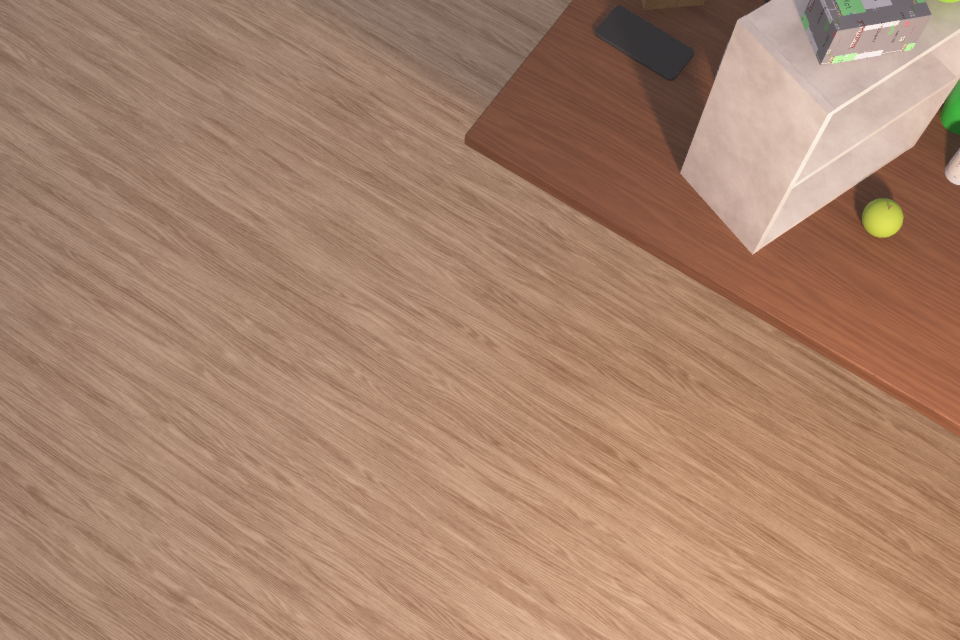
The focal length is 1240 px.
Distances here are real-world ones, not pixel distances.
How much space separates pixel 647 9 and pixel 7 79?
1.56 m

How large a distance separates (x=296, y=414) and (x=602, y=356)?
0.65 m

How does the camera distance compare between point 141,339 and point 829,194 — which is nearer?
point 829,194

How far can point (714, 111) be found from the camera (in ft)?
5.82

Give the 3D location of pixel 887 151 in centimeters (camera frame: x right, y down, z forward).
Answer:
(64.9, -26.8, 197.7)

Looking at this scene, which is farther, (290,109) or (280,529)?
(290,109)

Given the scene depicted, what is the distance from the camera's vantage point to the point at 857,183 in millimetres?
1964

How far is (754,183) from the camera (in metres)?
1.79

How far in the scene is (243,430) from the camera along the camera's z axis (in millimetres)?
2524

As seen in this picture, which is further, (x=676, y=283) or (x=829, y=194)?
(x=676, y=283)

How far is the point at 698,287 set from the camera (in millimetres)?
2709

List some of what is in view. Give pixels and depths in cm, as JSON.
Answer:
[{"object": "box", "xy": [863, 27], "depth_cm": 152.7}]

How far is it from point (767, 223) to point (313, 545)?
3.708ft

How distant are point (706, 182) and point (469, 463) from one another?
87.5cm

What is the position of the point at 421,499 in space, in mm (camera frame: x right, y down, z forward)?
(-117, 359, 2482)

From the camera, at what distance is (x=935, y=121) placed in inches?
79.56

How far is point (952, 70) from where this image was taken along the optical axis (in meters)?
1.82

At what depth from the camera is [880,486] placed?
8.334 ft
